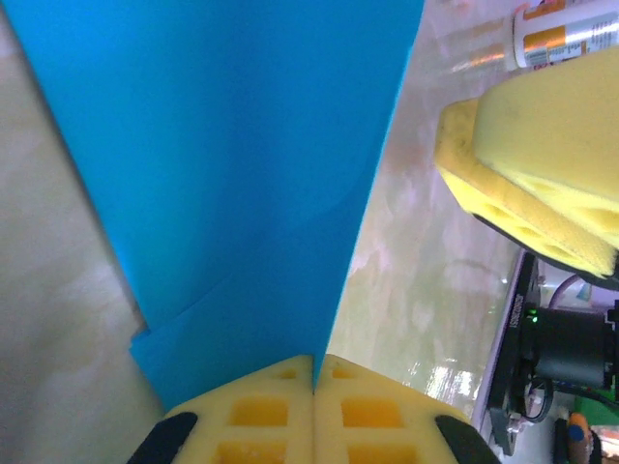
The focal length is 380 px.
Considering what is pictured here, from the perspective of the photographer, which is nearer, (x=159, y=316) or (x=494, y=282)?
(x=159, y=316)

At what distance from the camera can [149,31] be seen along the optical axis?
2.71 inches

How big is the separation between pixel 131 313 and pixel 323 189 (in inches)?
1.61

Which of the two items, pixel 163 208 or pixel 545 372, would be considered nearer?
pixel 163 208

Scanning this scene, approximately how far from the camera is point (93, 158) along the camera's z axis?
62mm

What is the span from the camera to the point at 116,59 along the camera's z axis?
0.065 meters

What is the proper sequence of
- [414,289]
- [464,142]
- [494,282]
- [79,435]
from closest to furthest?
[79,435]
[464,142]
[414,289]
[494,282]

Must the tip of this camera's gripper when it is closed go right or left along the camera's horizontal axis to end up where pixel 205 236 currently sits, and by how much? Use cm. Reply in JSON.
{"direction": "left", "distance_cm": 2.1}

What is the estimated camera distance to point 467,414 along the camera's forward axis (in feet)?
0.778

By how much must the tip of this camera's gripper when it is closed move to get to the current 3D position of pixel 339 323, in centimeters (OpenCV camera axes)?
(0.9, -0.1, 2.6)

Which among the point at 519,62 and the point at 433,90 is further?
the point at 519,62

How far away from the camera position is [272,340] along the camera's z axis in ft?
0.244

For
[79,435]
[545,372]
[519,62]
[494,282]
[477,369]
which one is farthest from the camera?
[519,62]

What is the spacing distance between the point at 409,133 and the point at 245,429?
138mm

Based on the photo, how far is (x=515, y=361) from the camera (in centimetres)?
30.6

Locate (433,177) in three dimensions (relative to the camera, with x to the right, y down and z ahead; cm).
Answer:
(6.1, -2.7, 18.7)

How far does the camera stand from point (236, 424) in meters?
0.067

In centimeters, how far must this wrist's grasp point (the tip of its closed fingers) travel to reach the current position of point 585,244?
7.6

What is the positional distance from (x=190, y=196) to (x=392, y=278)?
9.8 cm

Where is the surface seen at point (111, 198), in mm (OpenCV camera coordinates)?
(-34, -6, 65)

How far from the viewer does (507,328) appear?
0.328 meters

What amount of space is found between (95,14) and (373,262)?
107 millimetres

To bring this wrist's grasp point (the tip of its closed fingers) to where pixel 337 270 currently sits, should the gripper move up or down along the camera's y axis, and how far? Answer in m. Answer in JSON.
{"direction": "up", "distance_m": 0.023}

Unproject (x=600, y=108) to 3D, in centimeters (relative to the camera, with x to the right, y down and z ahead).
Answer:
(4.9, -2.1, 6.3)

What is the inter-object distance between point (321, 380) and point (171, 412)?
0.028m

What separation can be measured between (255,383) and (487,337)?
0.827 ft

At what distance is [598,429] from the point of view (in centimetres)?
61.9
